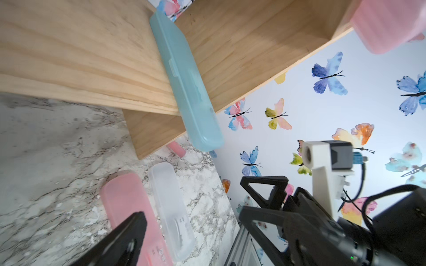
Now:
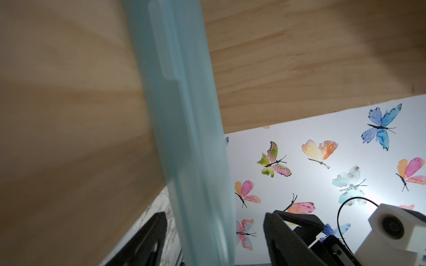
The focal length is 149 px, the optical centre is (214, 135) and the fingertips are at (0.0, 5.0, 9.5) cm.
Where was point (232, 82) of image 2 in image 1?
[215, 83]
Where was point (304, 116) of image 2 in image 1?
[254, 86]
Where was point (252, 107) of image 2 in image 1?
[228, 91]
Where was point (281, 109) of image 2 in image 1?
[242, 87]
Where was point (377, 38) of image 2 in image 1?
[277, 36]
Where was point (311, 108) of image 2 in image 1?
[257, 80]
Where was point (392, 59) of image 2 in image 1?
[289, 41]
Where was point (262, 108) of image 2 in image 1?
[233, 90]
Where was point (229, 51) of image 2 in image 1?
[211, 70]
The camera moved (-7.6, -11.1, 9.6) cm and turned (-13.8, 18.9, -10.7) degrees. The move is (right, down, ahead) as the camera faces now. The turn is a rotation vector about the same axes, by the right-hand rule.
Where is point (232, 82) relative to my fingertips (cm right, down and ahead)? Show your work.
Match in image 1: (215, 83)
Lens distortion: small
Without the rotation = (215, 83) rotated by (13.8, -18.9, 10.7) degrees = (176, 31)
Shift in x = 176 - 232 = -56 px
Pixels from centre = 176 - 214 = -38 px
Depth = (focal length * move right - pixels from centre * move ahead) / shift = (149 * (-7.6) - (-38) * 9.6) / (-56) = (-1132.4 - (-364.8)) / (-56) = -767.6 / (-56) = 13.7 cm
Right of the camera ≈ 1.6 cm
Down from the camera ≈ -4.5 cm
From the fingertips = (right, down, depth) - fingertips = (1.6, -4.5, 13.7) - (0.0, 5.0, 9.5) = (1.6, -9.5, 4.2) cm
Between the fingers? no
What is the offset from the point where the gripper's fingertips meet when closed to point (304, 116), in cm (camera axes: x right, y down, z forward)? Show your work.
Match in image 1: (254, 86)
Lens distortion: small
Without the rotation = (254, 86) rotated by (13.8, -18.9, 10.7) degrees = (218, 50)
Shift in x = 218 - 304 = -86 px
Pixels from centre = 218 - 214 = 4 px
Depth = (focal length * move right - pixels from centre * move ahead) / shift = (149 * (-7.6) - 4 * 9.6) / (-86) = (-1132.4 - 38.4) / (-86) = -1170.8 / (-86) = 13.6 cm
Right of the camera = (x - centre x) * depth / focal length = (304 - 214) * 13.6 / 149 = 8.2 cm
Down from the camera = (y - centre y) * depth / focal length = (116 - 135) * 13.6 / 149 = -1.7 cm
From the fingertips = (right, down, depth) - fingertips = (8.2, -1.7, 13.6) - (0.0, 5.0, 9.5) = (8.2, -6.7, 4.1) cm
Between the fingers? no
